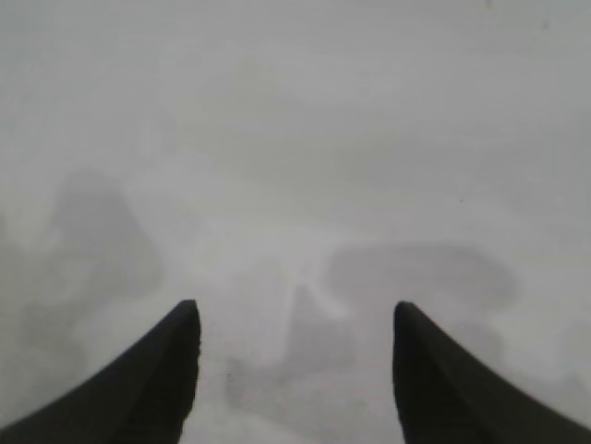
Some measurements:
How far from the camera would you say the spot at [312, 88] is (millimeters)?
288mm
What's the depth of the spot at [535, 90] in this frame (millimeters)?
258mm
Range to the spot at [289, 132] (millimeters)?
283mm
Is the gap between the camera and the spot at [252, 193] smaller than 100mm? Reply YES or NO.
NO
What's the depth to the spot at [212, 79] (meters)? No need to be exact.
0.30m
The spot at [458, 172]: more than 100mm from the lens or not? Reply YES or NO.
YES
